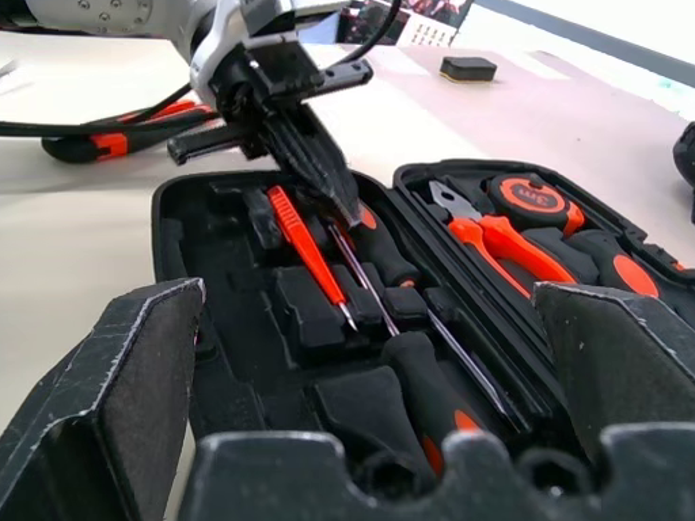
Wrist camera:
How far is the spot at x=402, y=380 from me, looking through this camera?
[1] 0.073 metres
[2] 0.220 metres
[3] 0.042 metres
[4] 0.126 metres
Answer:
2
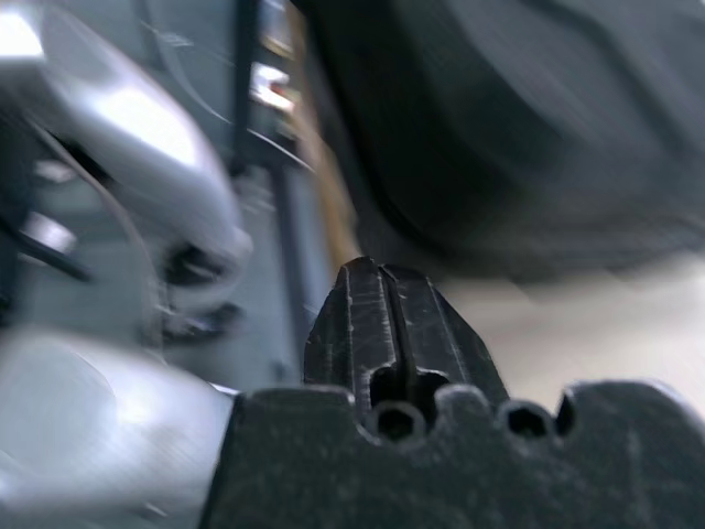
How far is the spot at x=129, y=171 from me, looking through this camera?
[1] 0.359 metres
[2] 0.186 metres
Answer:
1
